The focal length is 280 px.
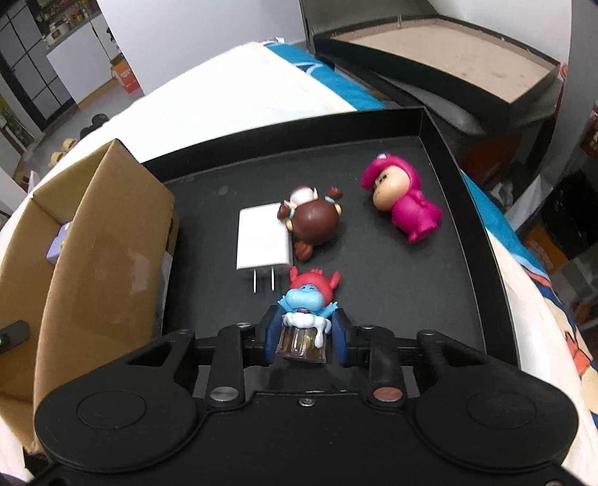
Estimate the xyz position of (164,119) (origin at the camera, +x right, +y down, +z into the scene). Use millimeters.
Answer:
(-199, -178, 324)

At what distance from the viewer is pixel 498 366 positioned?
0.059 meters

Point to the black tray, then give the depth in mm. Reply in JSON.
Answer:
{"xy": [411, 284], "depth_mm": 169}

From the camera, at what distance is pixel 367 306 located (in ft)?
0.551

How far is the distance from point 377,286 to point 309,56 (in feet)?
1.192

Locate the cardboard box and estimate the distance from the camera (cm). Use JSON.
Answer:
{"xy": [105, 239], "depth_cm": 12.9}

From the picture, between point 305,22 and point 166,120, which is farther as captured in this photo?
point 305,22

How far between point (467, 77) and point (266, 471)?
45.0 centimetres

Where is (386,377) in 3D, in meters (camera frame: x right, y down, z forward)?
(0.020, 0.033, 0.063)

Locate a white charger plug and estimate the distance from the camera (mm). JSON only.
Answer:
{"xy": [262, 243], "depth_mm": 179}

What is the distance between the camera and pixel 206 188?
239 millimetres

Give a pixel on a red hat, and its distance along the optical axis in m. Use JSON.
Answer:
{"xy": [316, 280], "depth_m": 0.143}

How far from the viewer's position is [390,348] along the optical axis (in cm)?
7.9

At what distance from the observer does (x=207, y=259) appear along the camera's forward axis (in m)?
0.204

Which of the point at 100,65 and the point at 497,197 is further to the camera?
the point at 100,65

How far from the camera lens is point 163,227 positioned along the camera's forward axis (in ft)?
0.597

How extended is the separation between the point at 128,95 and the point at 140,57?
2.360ft

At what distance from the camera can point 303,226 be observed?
0.174 m

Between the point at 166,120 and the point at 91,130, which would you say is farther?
the point at 91,130

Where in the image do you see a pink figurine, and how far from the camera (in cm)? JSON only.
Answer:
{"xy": [404, 206], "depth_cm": 16.9}

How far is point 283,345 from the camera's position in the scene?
0.125 meters

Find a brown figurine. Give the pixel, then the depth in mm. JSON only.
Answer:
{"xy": [314, 224], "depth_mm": 173}

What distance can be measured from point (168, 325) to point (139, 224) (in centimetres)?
7.7
